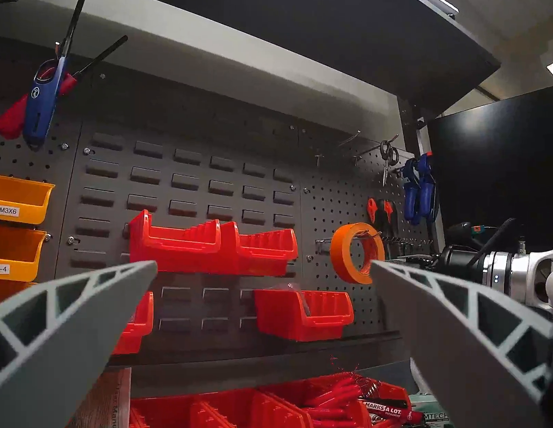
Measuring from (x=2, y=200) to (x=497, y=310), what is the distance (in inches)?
22.44

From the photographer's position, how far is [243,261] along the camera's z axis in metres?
0.476

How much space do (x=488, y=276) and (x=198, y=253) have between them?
429 mm

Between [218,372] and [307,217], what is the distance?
1.176ft

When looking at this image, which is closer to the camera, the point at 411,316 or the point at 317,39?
the point at 411,316

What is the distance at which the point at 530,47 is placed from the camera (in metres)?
1.023

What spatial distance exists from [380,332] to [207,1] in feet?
2.759

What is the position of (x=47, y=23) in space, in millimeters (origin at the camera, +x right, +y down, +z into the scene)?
(-508, -414, 617)

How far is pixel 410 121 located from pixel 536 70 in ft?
1.701

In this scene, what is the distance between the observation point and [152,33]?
75.0cm

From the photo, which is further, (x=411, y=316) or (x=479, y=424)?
(x=411, y=316)

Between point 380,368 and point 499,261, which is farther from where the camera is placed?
point 380,368

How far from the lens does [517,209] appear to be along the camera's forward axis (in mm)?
696

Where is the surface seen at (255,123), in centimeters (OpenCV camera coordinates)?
(-4.4, -19.8, 72.7)

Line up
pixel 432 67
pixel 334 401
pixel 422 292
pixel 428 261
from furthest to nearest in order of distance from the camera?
pixel 432 67 → pixel 428 261 → pixel 334 401 → pixel 422 292

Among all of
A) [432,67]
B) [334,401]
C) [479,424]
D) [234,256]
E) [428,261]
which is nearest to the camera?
[479,424]

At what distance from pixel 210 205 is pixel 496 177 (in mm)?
637

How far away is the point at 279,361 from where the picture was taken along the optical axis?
653 millimetres

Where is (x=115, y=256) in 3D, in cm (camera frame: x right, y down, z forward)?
(-25.9, 7.4, 52.6)

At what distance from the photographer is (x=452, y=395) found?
7.7 centimetres

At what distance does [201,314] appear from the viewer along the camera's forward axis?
1.921ft

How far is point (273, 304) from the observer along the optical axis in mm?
574

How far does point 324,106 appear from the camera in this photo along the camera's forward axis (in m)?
1.011
